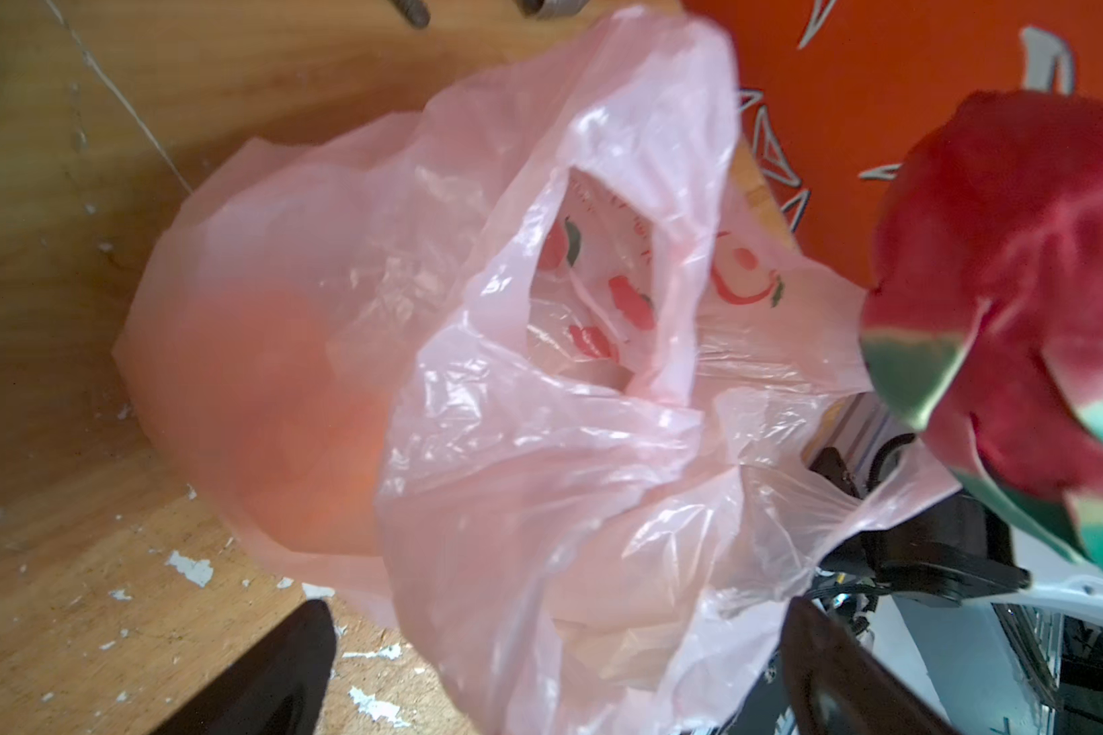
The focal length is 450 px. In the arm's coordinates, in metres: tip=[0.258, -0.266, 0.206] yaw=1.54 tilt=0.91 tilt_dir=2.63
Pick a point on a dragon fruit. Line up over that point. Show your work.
Dragon fruit: at (1025, 316)
Going straight down, the gripper lands at: (373, 563)
Error right in the picture ≈ 0.107 m
Error up in the picture ≈ 0.065 m
Picture right, in the arm's axes = (cos(yaw), sin(yaw)) = (cos(1.54), sin(1.54)) = (0.031, 1.000)
Picture up, in the arm's axes = (-sin(yaw), cos(yaw)) = (-1.000, 0.031)
Move = error right × picture right + error up × picture up = 0.107 × (0.031, 1.000) + 0.065 × (-1.000, 0.031) = (-0.062, 0.109) m
Goal = tip + move = (0.258, -0.266) + (-0.062, 0.109) = (0.196, -0.157) m
Length of the move = √((-0.062)² + 0.109²) = 0.125 m
Lined up to begin with (within 0.02 m)? 0.125 ≥ 0.02, so no
